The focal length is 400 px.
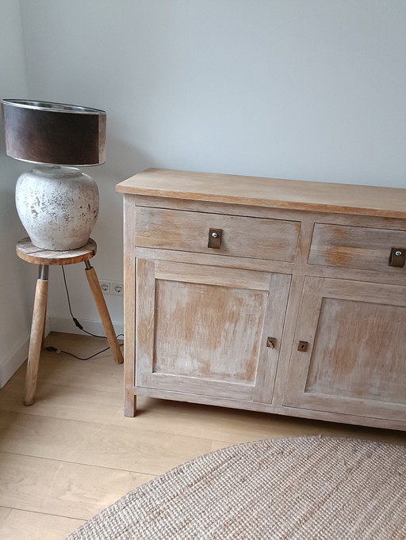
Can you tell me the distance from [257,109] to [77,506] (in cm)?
148

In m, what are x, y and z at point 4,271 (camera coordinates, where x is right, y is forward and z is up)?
(-0.80, 1.63, 0.00)

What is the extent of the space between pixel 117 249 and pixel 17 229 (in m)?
0.43

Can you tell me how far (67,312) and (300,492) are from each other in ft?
4.34

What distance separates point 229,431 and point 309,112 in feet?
4.05

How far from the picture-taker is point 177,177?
4.68ft

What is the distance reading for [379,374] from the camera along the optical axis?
1362mm

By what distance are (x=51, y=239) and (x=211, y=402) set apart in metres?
0.82

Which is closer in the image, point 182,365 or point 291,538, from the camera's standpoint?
point 291,538

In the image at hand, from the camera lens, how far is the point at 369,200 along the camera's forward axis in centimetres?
126

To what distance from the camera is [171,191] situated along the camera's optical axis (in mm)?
1206

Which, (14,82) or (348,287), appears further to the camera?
(14,82)

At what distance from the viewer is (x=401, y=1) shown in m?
1.37

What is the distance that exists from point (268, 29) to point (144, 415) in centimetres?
150

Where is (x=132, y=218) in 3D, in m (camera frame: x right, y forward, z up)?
(-0.22, 1.27, 0.16)

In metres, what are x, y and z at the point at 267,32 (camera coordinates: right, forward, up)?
(0.23, 1.46, 0.86)

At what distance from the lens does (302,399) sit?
1433mm

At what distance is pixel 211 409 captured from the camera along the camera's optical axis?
161cm

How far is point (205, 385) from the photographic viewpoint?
57.3 inches

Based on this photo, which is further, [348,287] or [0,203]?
[0,203]

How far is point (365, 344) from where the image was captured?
133 centimetres
